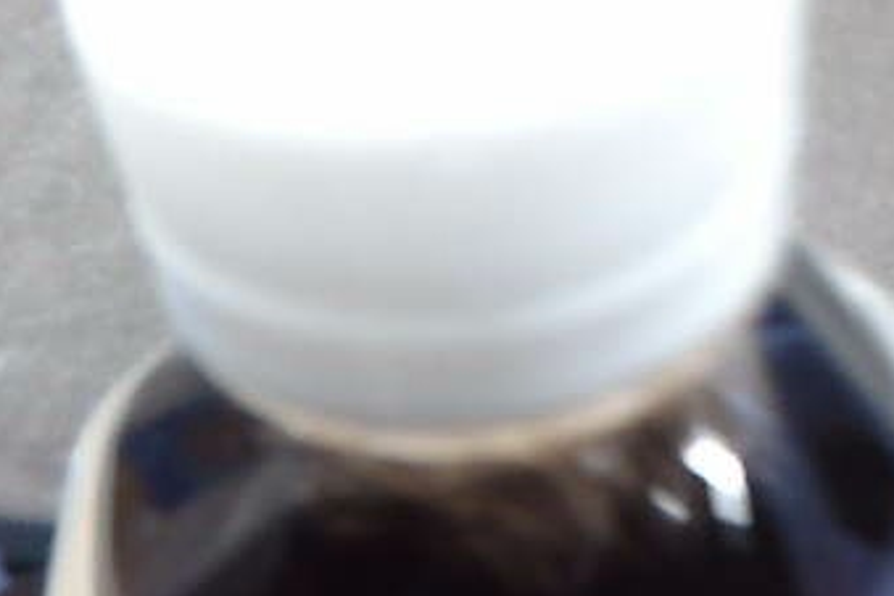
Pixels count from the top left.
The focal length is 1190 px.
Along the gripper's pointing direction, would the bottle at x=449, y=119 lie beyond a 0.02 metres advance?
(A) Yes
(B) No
(B) No

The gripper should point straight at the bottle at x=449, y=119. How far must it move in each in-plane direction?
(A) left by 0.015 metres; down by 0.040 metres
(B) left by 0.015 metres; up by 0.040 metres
(B) left by 0.015 metres; up by 0.040 metres

